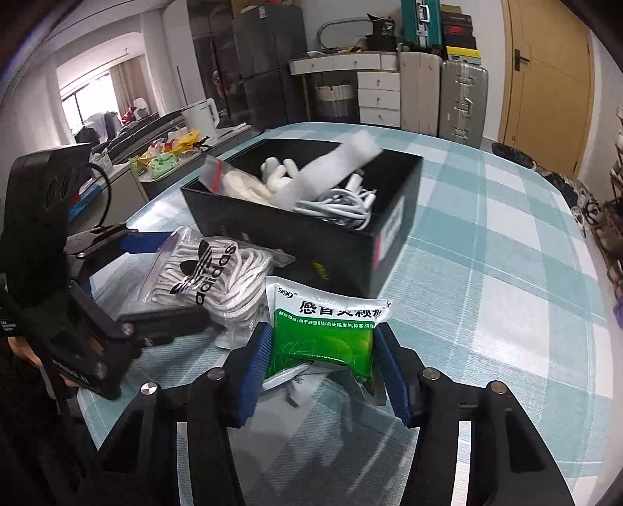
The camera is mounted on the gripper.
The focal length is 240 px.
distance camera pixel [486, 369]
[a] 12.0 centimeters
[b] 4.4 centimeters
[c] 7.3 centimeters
a
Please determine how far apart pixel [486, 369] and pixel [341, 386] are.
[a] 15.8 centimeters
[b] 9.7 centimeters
b
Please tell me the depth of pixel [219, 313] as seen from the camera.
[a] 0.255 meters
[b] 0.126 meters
b
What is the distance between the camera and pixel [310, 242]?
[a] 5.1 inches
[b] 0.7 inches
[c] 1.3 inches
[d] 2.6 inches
a
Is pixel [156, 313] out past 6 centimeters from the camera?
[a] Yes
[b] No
a
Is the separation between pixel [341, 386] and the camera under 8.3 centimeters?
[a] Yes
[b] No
b
